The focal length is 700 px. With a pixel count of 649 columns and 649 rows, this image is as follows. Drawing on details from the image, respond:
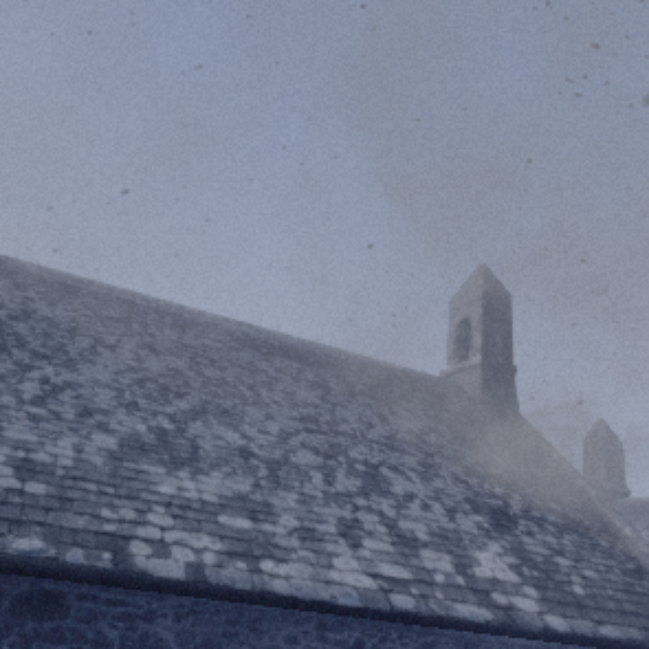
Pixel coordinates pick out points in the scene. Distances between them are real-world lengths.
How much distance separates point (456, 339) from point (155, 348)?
10.3 metres

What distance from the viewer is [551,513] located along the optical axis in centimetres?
1577

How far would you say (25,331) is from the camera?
13.5m

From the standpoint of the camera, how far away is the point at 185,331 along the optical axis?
16.6 meters

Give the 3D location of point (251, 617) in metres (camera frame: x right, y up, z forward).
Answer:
(-1.00, -3.97, 9.94)

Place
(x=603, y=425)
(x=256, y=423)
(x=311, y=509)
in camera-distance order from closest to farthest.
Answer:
1. (x=311, y=509)
2. (x=256, y=423)
3. (x=603, y=425)

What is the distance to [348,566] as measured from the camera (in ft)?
36.8

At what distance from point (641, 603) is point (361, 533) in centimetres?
600

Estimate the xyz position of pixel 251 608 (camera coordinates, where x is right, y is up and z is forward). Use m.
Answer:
(-1.01, -3.88, 9.99)

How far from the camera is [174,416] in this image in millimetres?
12848

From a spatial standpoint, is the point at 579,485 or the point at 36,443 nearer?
the point at 36,443

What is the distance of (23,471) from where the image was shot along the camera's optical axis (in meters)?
9.98

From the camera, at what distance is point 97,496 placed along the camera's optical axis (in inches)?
401

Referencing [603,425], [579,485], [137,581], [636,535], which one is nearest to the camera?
[137,581]

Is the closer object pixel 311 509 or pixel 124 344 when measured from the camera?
pixel 311 509

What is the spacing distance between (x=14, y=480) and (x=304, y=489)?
485cm

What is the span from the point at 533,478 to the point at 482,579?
5165 mm

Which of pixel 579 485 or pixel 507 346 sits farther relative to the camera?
pixel 507 346

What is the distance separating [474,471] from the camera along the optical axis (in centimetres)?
1600

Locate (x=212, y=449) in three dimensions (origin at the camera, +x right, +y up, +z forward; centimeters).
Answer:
(-196, -216, 1243)

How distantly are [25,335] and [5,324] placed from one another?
1.60ft

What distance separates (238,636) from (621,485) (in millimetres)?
31054

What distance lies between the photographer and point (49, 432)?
1098cm
